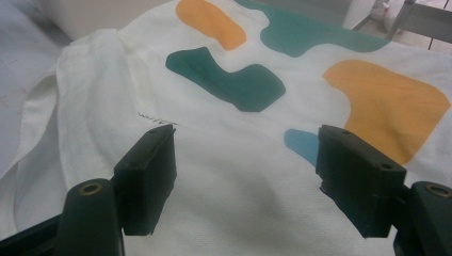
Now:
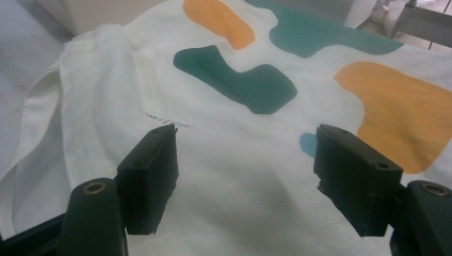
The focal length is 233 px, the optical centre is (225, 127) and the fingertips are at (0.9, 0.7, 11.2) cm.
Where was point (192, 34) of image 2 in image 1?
[184, 37]
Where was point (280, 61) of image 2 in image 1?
[271, 60]
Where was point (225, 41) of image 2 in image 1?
[216, 42]
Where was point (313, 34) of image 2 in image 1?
[304, 34]
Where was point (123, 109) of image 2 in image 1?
[116, 109]
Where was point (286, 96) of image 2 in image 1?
[274, 94]
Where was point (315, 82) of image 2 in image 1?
[303, 80]
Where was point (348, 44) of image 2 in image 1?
[336, 42]
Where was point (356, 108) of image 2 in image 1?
[343, 104]
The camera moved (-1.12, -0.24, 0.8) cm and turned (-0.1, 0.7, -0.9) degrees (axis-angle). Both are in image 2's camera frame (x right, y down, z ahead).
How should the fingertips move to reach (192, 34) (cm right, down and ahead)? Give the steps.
Match in image 1: (184, 37)
Lens distortion: small, but the shift is too small to rely on once the turn is undone
Estimated depth ≈ 24.9 cm
Right of the camera = (x - centre x) * depth / focal length = (192 - 225) * 24.9 / 233 = -3.5 cm
Down from the camera = (y - centre y) * depth / focal length = (34 - 127) * 24.9 / 233 = -9.9 cm
From the fingertips = (right, down, depth) - fingertips = (-3.5, -9.9, 24.9) - (0.9, 0.7, 11.2) = (-4.4, -10.6, 13.7) cm
Between the fingers? no
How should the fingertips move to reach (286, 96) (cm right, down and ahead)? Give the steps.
Match in image 1: (274, 94)
Lens distortion: small
Corrected for the turn = (274, 94) rotated by (0.1, -0.7, 0.9) degrees = (272, 94)
Shift in x = 272 - 286 = -14 px
Pixels from centre = 272 - 225 = 47 px
Depth = (focal length * move right - pixels from centre * move ahead) / shift = (233 * (-1.12) - 47 * 0.8) / (-14) = (-260.96 - 37.6) / (-14) = -298.56 / (-14) = 21.3 cm
Right of the camera = (x - centre x) * depth / focal length = (286 - 225) * 21.3 / 233 = 5.6 cm
Down from the camera = (y - centre y) * depth / focal length = (96 - 127) * 21.3 / 233 = -2.8 cm
From the fingertips = (right, down, depth) - fingertips = (5.6, -2.8, 21.3) - (0.9, 0.7, 11.2) = (4.7, -3.5, 10.1) cm
Between the fingers? no
